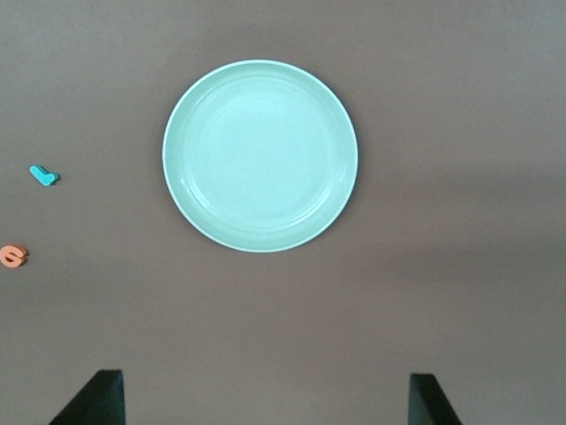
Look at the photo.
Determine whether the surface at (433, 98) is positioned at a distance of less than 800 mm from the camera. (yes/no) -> yes
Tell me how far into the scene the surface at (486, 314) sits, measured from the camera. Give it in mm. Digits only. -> 556
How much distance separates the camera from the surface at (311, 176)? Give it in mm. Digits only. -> 516
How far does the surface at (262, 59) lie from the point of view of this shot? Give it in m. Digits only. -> 0.493
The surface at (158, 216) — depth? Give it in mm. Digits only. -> 539
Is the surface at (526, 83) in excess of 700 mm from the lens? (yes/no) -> no
